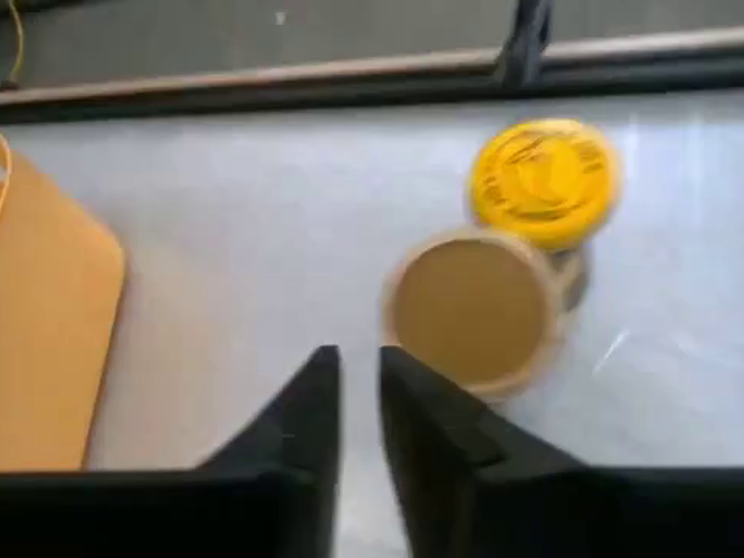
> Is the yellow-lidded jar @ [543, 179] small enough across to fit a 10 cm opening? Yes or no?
Yes.
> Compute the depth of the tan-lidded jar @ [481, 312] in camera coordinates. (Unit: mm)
162 mm from the camera.
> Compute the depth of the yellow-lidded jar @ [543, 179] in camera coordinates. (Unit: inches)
The yellow-lidded jar @ [543, 179] sits about 6.9 in away.
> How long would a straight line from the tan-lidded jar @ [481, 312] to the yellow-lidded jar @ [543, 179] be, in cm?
I'd say 5.4 cm.
